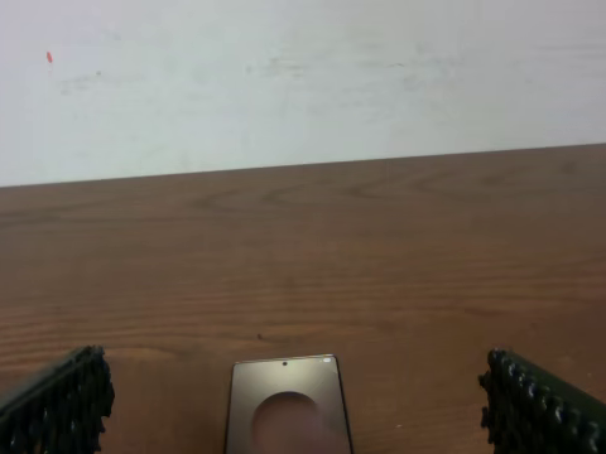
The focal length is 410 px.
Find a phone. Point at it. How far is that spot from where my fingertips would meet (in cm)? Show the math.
Where the fingertips would meet: pixel (302, 372), depth ≈ 9.5 cm
Phone: pixel (287, 415), depth ≈ 26.8 cm
Forward = object depth - fingertip depth = 26.8 - 9.5 = 17.3 cm
Right of the fingertips ≈ -1.2 cm
Down from the fingertips ≈ 8.9 cm
Straight-line distance = √(forward² + right² + down²) = √(17.3² + (-1.2)² + 8.9²) = 19.5 cm
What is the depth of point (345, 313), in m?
0.35
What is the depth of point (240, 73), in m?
0.54
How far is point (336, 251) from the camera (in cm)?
42.6
